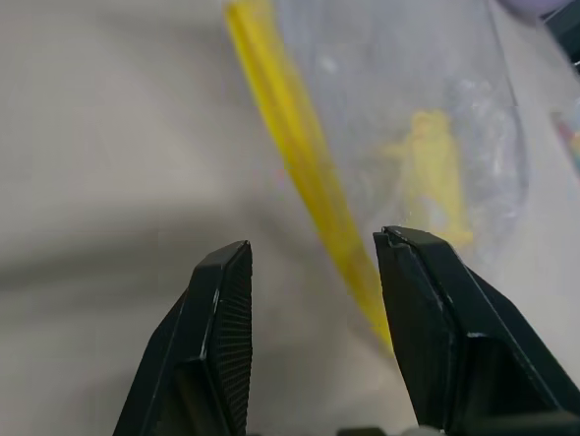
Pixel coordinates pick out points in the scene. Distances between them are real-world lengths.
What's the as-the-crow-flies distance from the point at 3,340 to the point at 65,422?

2.2 cm

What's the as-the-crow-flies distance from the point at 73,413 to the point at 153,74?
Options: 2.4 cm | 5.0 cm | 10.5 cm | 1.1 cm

10.5 cm

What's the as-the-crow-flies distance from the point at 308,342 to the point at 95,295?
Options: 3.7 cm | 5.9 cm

5.9 cm

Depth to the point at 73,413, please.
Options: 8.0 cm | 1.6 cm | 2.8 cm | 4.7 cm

8.0 cm

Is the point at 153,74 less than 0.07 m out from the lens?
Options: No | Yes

No

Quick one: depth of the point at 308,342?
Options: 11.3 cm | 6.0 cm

11.3 cm

